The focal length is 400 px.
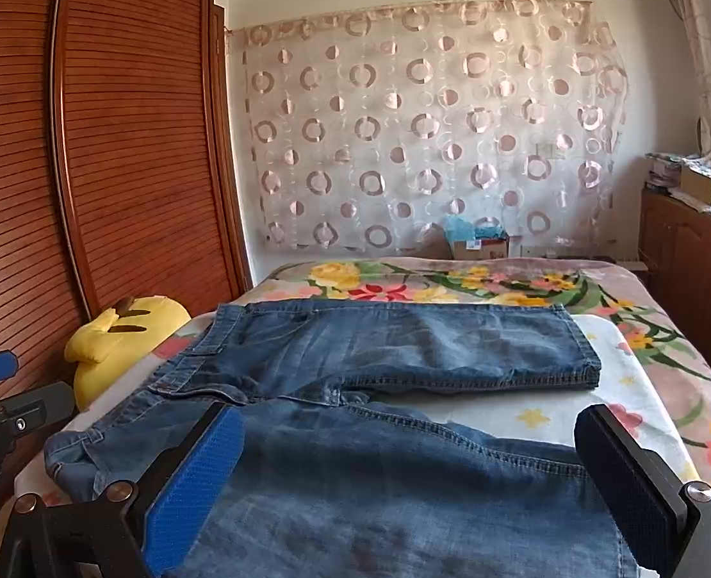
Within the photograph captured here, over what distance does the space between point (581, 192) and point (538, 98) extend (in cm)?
56.0

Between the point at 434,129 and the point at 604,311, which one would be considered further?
the point at 434,129

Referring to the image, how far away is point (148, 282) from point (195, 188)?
40.9 cm

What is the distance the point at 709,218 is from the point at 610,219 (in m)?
0.704

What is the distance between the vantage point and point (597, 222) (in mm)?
1835

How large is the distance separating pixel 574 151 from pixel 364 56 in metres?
1.263

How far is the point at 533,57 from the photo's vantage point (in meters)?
1.691

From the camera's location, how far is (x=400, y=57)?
1902 mm

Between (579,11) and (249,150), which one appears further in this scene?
(249,150)

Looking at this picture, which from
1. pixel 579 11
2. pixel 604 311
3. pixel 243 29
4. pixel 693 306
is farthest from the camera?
pixel 243 29

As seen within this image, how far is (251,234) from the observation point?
246.6 centimetres

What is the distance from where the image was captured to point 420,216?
2152mm

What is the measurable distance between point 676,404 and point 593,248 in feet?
5.273

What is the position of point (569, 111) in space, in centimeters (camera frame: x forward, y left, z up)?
(171.3, -109.4, 95.5)

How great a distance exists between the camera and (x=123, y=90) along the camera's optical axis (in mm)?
944

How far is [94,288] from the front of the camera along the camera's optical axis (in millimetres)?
915

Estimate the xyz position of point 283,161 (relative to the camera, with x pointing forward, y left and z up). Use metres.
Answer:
(2.259, 0.443, 0.759)

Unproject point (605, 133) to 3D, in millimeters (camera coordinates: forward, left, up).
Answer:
(1678, -1299, 846)

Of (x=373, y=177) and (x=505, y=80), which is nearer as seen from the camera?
(x=505, y=80)

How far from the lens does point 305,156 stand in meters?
2.217

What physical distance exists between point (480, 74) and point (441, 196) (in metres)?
0.719

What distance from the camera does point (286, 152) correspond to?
7.344 feet

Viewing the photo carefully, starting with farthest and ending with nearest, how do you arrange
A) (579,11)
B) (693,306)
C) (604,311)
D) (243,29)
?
(243,29) > (579,11) > (693,306) > (604,311)
